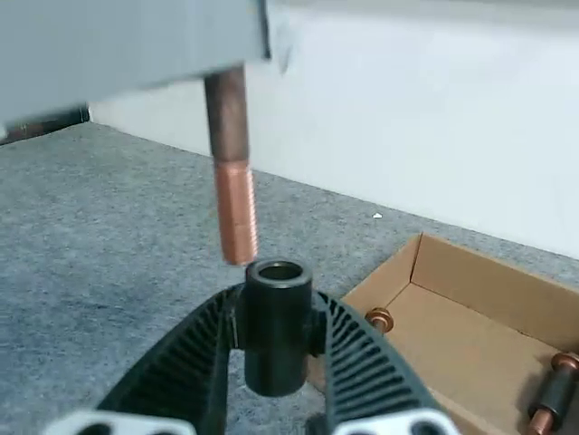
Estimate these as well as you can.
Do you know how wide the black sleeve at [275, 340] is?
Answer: 2.2 cm
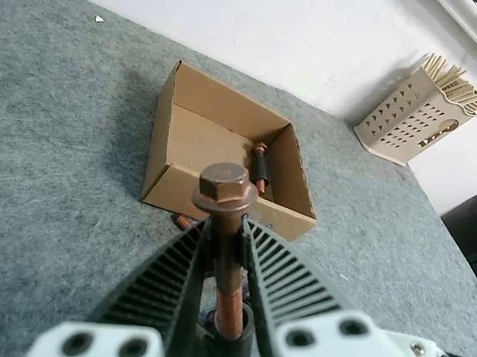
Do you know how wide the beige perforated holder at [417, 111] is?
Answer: 15.5 cm
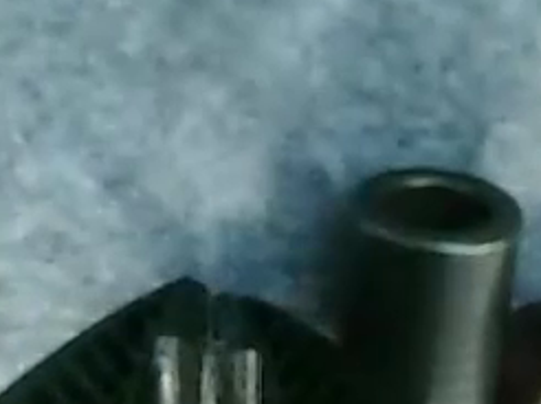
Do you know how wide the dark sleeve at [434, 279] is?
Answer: 1.7 cm
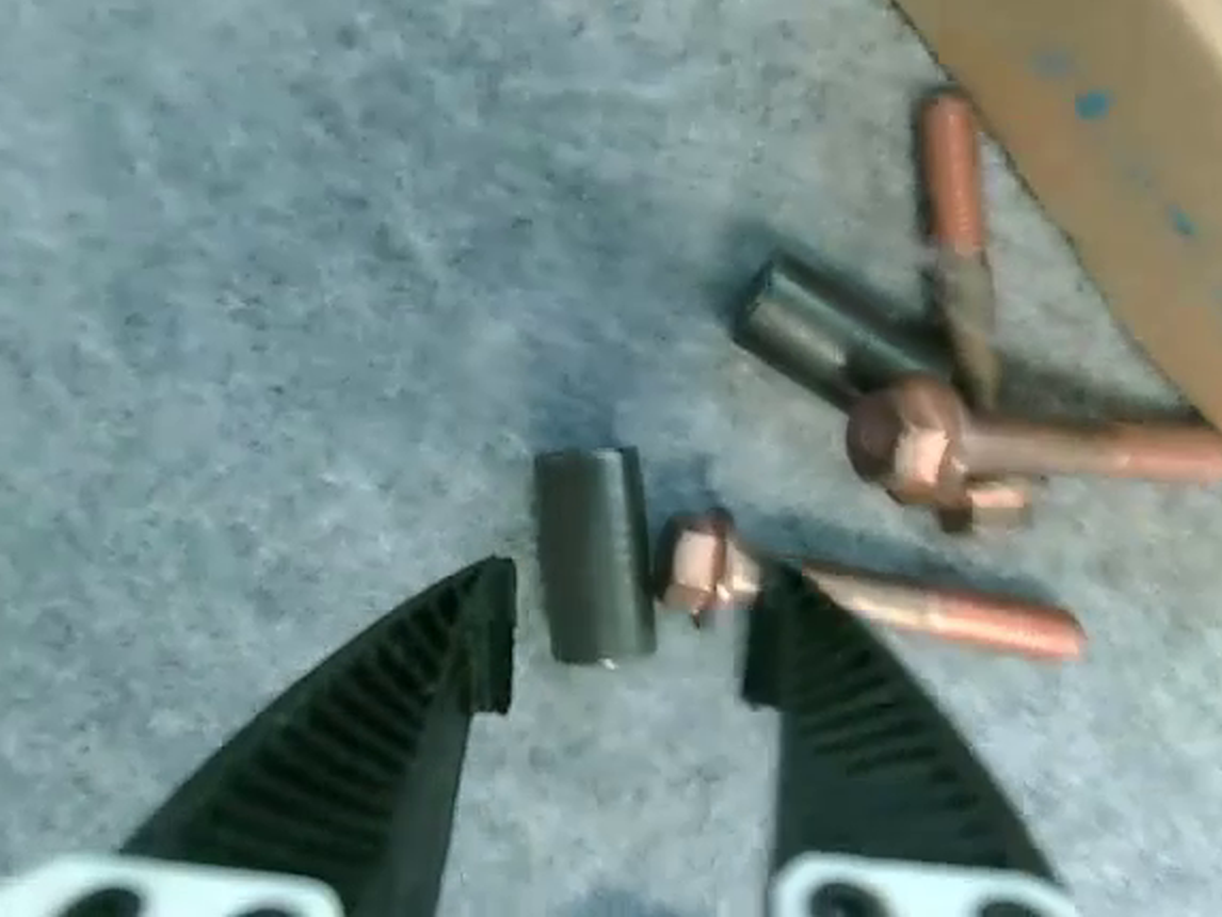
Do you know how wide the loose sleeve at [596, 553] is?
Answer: 1.8 cm
